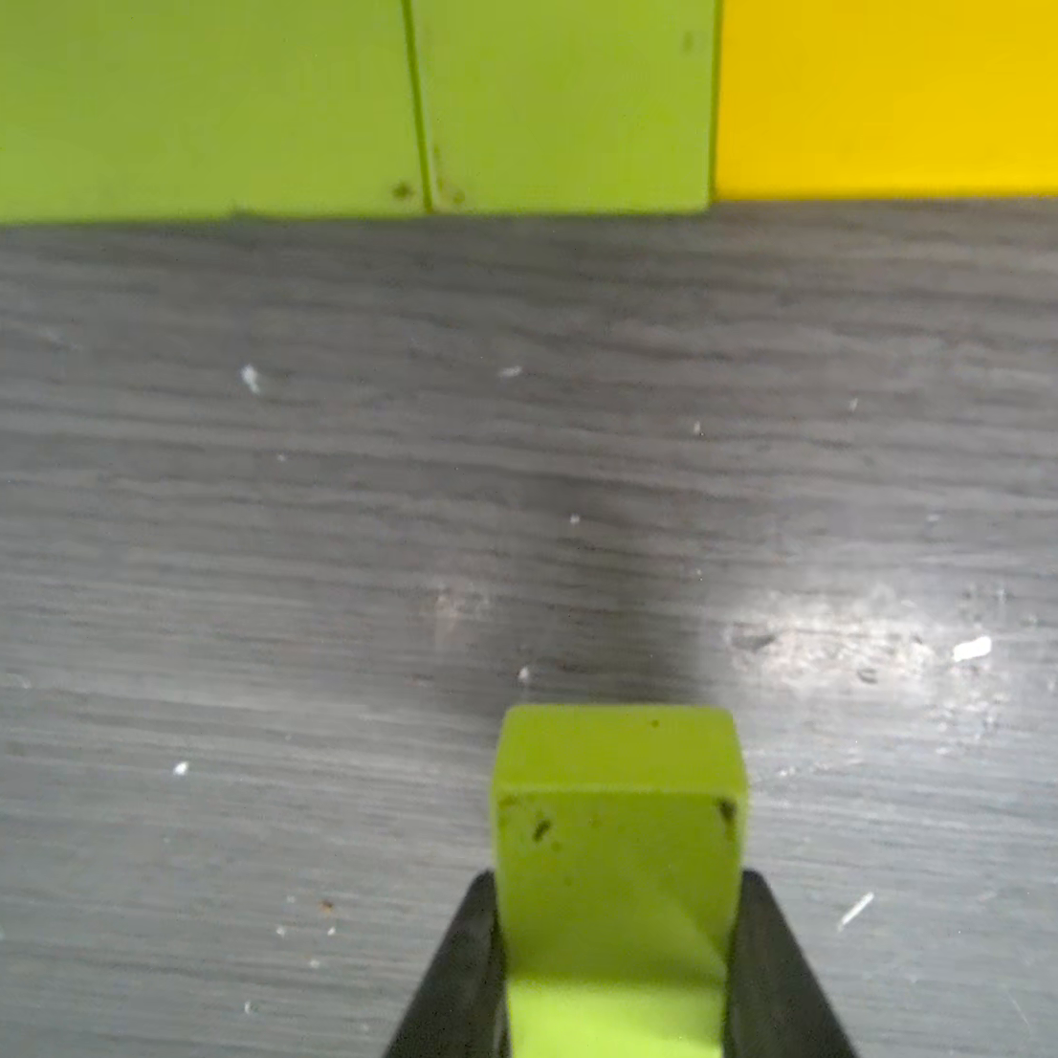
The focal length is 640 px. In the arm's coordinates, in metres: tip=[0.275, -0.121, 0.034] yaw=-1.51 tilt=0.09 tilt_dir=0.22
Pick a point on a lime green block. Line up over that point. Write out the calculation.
Lime green block: pixel (619, 784)
Spot straight below the gripper: (606, 914)
Error right in the image ≈ 0.002 m
Error up in the image ≈ 0.033 m
Image right, in the arm's axes = (cos(yaw), sin(yaw)) = (cos(-1.51), sin(-1.51)) = (0.061, -0.998)
Image up, in the arm's axes = (-sin(yaw), cos(yaw)) = (0.998, 0.061)
Move = error right * image right + error up * image up = 0.002 * (0.061, -0.998) + 0.033 * (0.998, 0.061) = (0.033, 0.000) m
Goal = tip + move = (0.275, -0.121) + (0.033, 0.000) = (0.308, -0.121) m
Distance to move = sqrt(0.033^2 + 0.000^2) = 0.033 m
Lined up before moving (within 0.02 m)? 0.033 >= 0.02, so no
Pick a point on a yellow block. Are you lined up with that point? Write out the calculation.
Yellow block: pixel (1029, 90)
Spot straight below the gripper: (606, 914)
Error right in the image ≈ 0.042 m
Error up in the image ≈ 0.098 m
Image right, in the arm's axes = (cos(yaw), sin(yaw)) = (cos(-1.51), sin(-1.51)) = (0.061, -0.998)
Image up, in the arm's axes = (-sin(yaw), cos(yaw)) = (0.998, 0.061)
Move = error right * image right + error up * image up = 0.042 * (0.061, -0.998) + 0.098 * (0.998, 0.061) = (0.100, -0.036) m
Goal = tip + move = (0.275, -0.121) + (0.100, -0.036) = (0.375, -0.157) m
Distance to move = sqrt(0.100^2 + (-0.036)^2) = 0.106 m
Lined up (within 0.02 m)? 0.106 >= 0.02, so no
